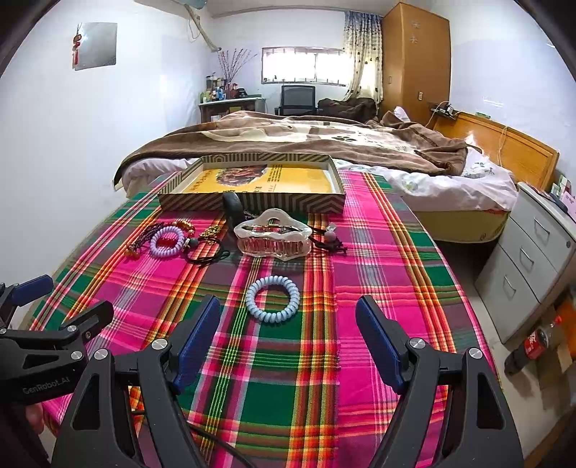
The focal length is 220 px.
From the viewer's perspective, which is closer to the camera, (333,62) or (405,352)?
(405,352)

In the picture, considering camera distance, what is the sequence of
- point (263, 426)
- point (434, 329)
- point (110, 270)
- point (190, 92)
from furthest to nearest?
1. point (190, 92)
2. point (110, 270)
3. point (434, 329)
4. point (263, 426)

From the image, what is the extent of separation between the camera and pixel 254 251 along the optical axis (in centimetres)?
26.6

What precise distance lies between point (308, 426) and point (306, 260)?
0.598 feet

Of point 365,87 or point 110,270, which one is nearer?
point 110,270

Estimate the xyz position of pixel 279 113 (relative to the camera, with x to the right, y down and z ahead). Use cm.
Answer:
(-8.1, -155.6, 238.0)

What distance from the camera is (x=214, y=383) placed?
0.469 ft

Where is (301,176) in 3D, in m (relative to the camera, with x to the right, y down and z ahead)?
(0.032, -0.141, 0.468)

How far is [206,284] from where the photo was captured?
229mm

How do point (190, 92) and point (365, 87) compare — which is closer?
point (190, 92)

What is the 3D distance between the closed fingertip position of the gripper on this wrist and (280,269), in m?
0.122

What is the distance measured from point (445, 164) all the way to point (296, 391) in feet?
3.531

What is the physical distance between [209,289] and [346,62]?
122.20 inches

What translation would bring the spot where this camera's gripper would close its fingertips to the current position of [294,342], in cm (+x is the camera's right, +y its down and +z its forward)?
(0.6, 5.1, 4.8)

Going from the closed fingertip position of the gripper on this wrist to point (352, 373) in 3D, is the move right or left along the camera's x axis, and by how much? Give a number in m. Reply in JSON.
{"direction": "right", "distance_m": 0.052}

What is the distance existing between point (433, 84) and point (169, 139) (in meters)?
2.329

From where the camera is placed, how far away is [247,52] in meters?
2.076

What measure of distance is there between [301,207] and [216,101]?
101.52 inches

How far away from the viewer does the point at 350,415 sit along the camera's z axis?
121 mm

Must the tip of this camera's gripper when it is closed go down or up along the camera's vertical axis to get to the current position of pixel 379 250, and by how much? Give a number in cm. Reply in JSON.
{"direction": "up", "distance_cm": 2.5}

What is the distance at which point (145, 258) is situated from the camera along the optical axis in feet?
0.857

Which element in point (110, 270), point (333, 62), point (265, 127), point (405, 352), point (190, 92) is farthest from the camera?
point (333, 62)

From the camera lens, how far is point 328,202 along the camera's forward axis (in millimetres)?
336

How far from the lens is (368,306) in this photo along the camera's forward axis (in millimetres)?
99

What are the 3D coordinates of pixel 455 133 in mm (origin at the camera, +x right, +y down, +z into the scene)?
(1470, -938, 1328)

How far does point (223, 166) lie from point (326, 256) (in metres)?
0.401

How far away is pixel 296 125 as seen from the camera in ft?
4.184
